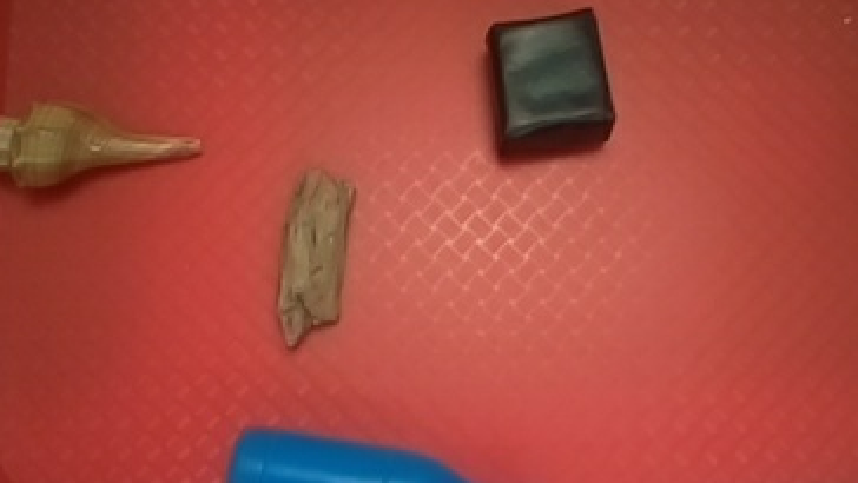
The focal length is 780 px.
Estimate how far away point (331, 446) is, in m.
0.273
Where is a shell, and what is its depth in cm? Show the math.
Pixel: (62, 142)
Edges: (75, 106), (88, 168)
Size in pixels = √((88 - 75)² + (168 - 106)²) = 63 px
Real size ≈ 2.3 cm
Distance from the camera = focal length × real size / size in pixels = 780 × 2.3 / 63 = 28.5 cm
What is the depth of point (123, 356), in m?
0.291
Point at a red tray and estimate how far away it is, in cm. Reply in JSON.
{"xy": [715, 319], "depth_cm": 29.5}
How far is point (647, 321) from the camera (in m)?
0.294
